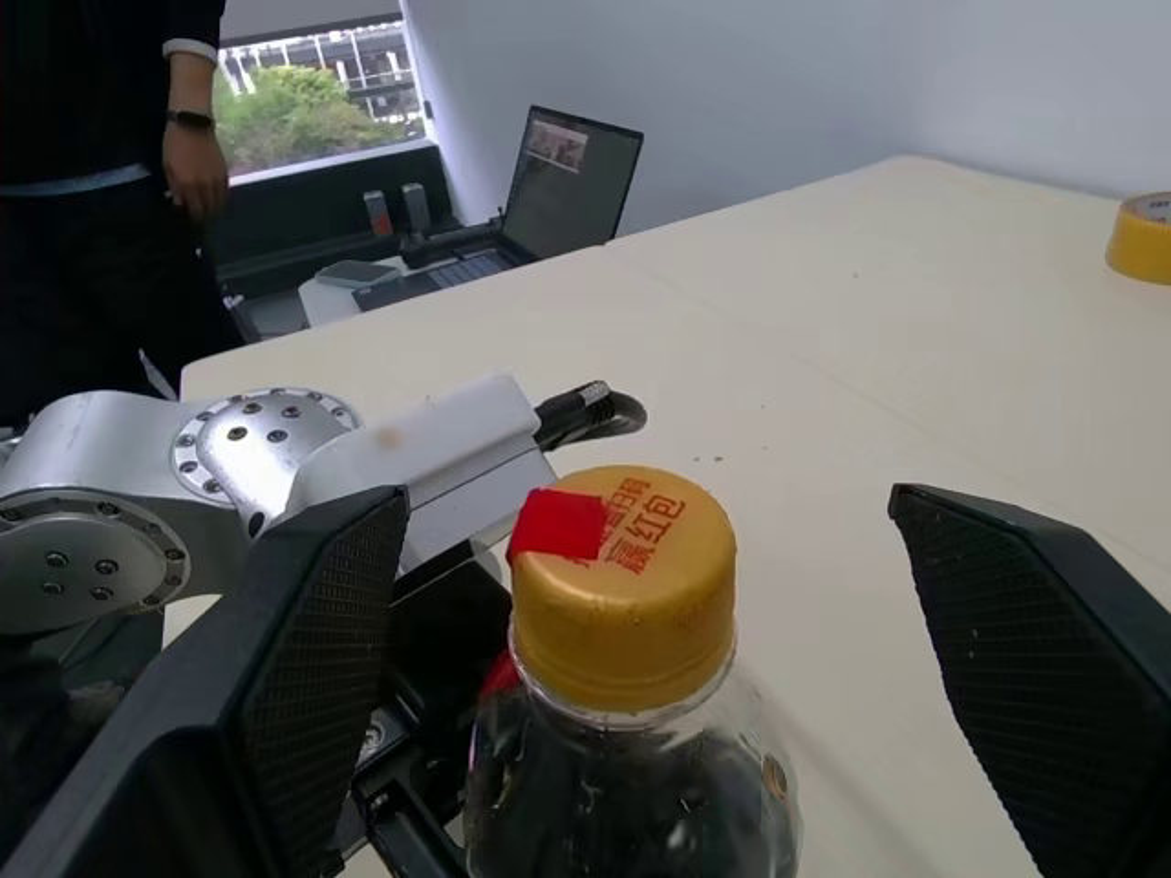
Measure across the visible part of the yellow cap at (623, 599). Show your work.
Actual size ≈ 3.0 cm
Edges: (623, 467), (623, 710)
Apparent size = 710 - 467 = 243 px
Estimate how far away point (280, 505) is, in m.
0.186
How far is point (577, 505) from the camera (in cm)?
9.2
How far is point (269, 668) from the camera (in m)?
0.062
